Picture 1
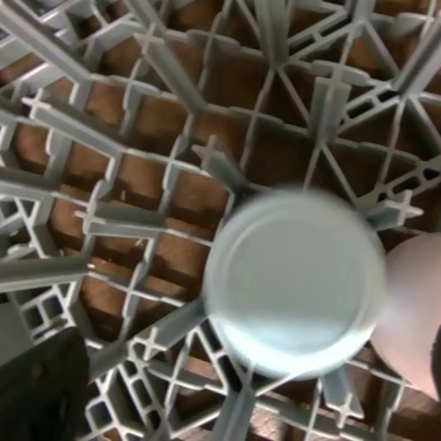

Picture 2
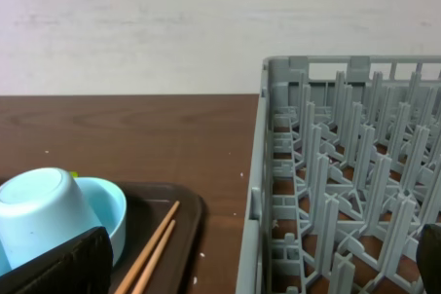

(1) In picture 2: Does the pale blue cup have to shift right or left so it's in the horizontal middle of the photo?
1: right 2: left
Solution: 1
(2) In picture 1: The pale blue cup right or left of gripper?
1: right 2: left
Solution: 1
